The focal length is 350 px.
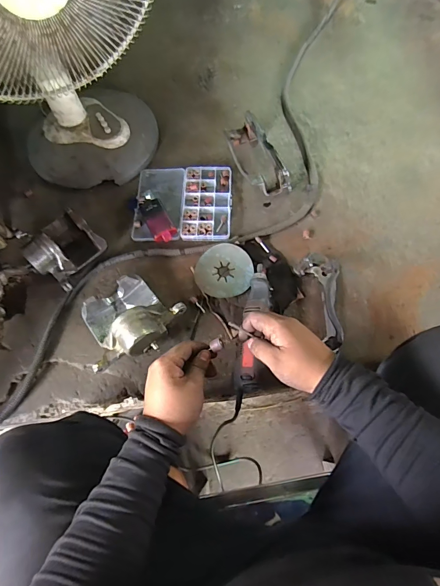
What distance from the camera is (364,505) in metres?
0.366

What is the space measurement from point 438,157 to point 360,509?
0.722m

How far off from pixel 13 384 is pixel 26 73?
19.41 inches

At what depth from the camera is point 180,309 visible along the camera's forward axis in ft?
1.974

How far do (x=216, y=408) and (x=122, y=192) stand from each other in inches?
20.53

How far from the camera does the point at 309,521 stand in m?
0.399

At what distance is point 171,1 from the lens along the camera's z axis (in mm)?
951

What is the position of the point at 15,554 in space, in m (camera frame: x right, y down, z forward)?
(-0.185, 0.236, 0.320)

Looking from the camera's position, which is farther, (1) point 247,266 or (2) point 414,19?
(2) point 414,19

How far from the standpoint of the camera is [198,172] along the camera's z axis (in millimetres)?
742

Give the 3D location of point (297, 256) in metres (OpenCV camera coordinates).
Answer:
(0.151, -0.072, 0.679)

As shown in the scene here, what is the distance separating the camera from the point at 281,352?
0.371m

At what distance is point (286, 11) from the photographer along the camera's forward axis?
3.139 ft

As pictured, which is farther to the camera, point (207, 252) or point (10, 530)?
point (207, 252)

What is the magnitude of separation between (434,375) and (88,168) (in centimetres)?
70.9

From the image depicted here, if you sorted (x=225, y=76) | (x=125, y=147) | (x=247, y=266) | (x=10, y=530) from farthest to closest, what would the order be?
(x=225, y=76) > (x=125, y=147) > (x=247, y=266) > (x=10, y=530)

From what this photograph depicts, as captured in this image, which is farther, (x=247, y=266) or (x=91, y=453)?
(x=247, y=266)

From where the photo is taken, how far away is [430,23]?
2.963ft

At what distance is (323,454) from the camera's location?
0.754 m

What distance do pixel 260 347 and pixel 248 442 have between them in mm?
469

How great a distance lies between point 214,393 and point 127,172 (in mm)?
490

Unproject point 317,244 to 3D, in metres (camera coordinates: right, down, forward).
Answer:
(0.191, -0.096, 0.686)

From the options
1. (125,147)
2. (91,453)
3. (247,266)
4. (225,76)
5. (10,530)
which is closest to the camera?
(10,530)
